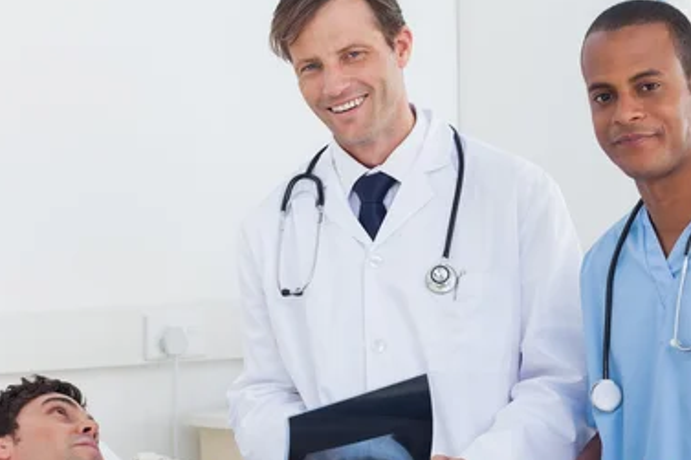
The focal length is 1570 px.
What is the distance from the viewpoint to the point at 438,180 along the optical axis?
7.39 ft

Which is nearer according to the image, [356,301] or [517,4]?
[356,301]

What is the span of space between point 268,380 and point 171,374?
733 mm

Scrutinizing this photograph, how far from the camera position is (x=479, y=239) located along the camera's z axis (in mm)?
2209

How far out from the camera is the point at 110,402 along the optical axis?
9.66 ft

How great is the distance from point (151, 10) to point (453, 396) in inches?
46.4

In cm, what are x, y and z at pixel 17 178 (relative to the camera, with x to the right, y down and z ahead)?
(-59, -9, 284)

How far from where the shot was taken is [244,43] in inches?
122

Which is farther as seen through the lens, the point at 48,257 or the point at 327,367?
the point at 48,257

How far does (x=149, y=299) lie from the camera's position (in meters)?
2.99

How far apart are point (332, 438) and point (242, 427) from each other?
363mm

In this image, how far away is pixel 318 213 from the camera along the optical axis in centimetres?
227

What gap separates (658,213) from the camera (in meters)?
1.93

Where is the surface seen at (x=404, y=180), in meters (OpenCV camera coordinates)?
(0.08, -0.07, 2.23)

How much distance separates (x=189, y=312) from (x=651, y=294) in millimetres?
1269

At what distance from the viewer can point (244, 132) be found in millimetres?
3100

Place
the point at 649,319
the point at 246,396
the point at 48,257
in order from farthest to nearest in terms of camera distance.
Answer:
the point at 48,257 → the point at 246,396 → the point at 649,319

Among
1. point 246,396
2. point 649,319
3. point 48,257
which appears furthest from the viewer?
point 48,257

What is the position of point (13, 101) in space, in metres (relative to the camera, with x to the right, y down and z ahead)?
(-0.60, -0.23, 2.84)

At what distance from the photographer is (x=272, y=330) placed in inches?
90.8

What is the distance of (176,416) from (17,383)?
1.11ft

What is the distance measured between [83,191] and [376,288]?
2.96 ft

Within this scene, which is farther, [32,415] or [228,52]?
[228,52]
